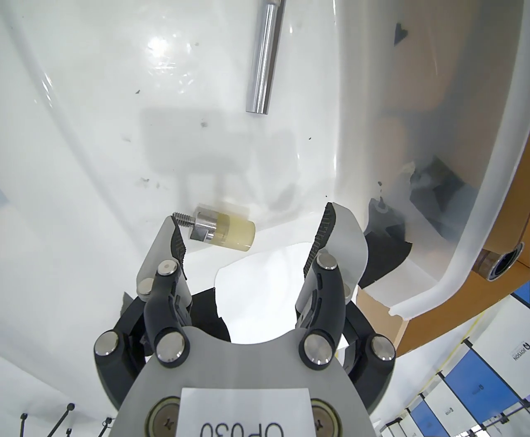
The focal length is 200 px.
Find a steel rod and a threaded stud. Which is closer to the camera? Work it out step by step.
Steel rod: pixel (263, 62), depth: about 11.0 cm
Threaded stud: pixel (219, 232), depth: about 13.9 cm
Compare the depths: 11.0 < 13.9
Closer: steel rod
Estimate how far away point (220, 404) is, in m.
0.045
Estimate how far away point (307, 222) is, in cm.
17.9
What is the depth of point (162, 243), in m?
0.103
